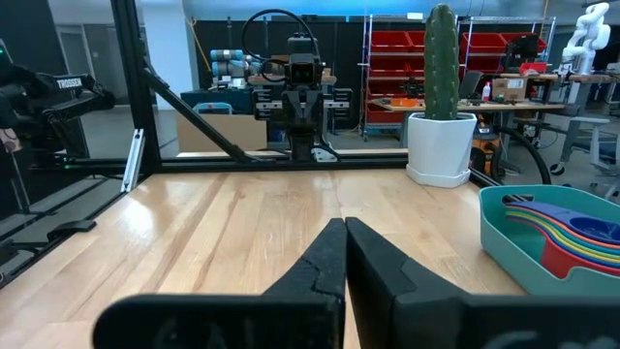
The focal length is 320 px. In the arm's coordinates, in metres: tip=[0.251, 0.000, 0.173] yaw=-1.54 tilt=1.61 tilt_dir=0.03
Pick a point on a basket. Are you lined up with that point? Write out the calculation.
Basket: at (520, 254)
Going straight down, the gripper lands: below the picture
Error right in the picture ≈ 0.216 m
Error up in the picture ≈ 0.201 m
Picture right, in the arm's axes = (cos(yaw), sin(yaw)) = (cos(-1.54), sin(-1.54)) = (0.031, -1.000)
Picture up, in the arm's axes = (-sin(yaw), cos(yaw)) = (1.000, 0.031)
Move = error right × picture right + error up × picture up = 0.216 × (0.031, -1.000) + 0.201 × (1.000, 0.031) = (0.208, -0.210) m
Target = tip + move = (0.251, 0.000) + (0.208, -0.210) = (0.459, -0.210) m
Length of the move = √(0.208² + (-0.210)²) = 0.296 m
Lined up (within 0.02 m)? 0.296 ≥ 0.02, so no
